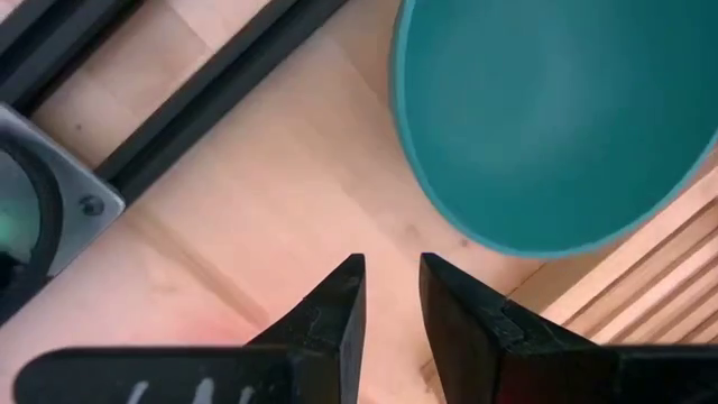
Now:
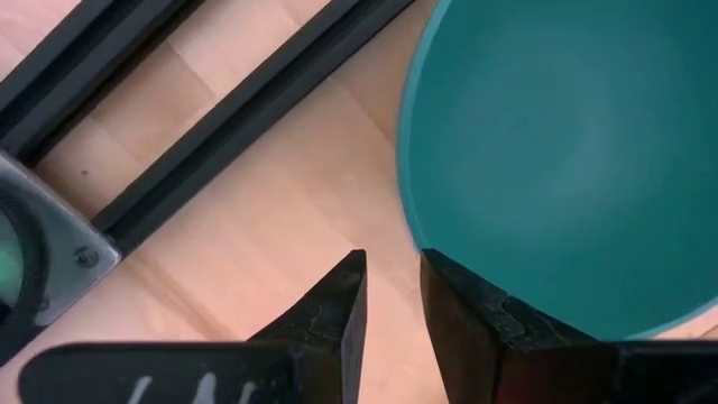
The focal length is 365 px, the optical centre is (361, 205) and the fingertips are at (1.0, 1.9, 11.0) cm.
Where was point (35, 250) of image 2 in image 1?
[51, 199]
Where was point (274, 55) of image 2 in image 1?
[266, 8]
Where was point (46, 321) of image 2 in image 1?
[56, 270]
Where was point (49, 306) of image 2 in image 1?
[58, 256]
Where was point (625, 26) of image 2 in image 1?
out of view
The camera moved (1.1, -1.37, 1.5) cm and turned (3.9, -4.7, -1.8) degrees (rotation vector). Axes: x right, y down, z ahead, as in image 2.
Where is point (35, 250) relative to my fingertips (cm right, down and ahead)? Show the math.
Match in image 1: (51, 199)
Lens distortion: small
Corrected for the turn = (51, 199) rotated by (-3.9, 4.7, 1.8) degrees = (99, 215)
Shift in x = 99 - 35 = 64 px
Pixels from centre = 99 - 361 = -262 px
Depth = (focal length * move right - pixels from centre * move ahead) / shift = (365 * 1.1 - (-262) * 1.5) / 64 = (401.5 - (-393)) / 64 = 794.5 / 64 = 12.4 cm
Right of the camera ≈ -11.3 cm
Down from the camera ≈ 1.6 cm
From the fingertips = (right, down, depth) - fingertips = (-11.3, 1.6, 12.4) - (1.0, 1.9, 11.0) = (-12.3, -0.3, 1.4) cm
Would the fingertips close on that exact spot? no
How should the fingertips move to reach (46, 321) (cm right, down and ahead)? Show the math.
Match in image 1: (56, 270)
Lens distortion: small
Corrected for the turn = (56, 270) rotated by (-3.9, 4.7, 1.8) degrees = (98, 282)
Shift in x = 98 - 46 = 52 px
Pixels from centre = 98 - 361 = -263 px
Depth = (focal length * move right - pixels from centre * move ahead) / shift = (365 * 1.1 - (-263) * 1.5) / 52 = (401.5 - (-394.5)) / 52 = 796 / 52 = 15.3 cm
Right of the camera ≈ -13.4 cm
Down from the camera ≈ 4.9 cm
From the fingertips = (right, down, depth) - fingertips = (-13.4, 4.9, 15.3) - (1.0, 1.9, 11.0) = (-14.4, 3.0, 4.3) cm
Would the fingertips close on that exact spot? no
